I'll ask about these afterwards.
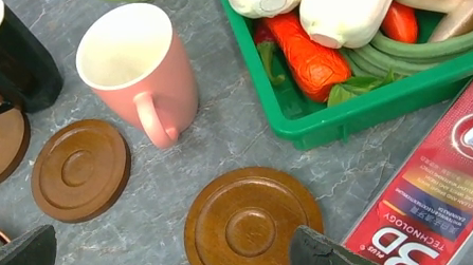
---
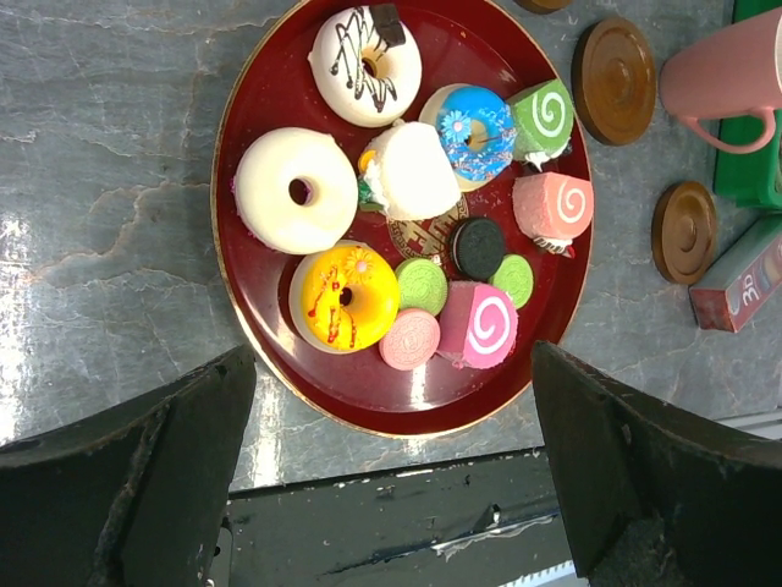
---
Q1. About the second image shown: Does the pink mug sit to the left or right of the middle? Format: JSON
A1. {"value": "right"}

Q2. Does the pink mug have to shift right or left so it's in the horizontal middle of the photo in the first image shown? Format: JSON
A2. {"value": "right"}

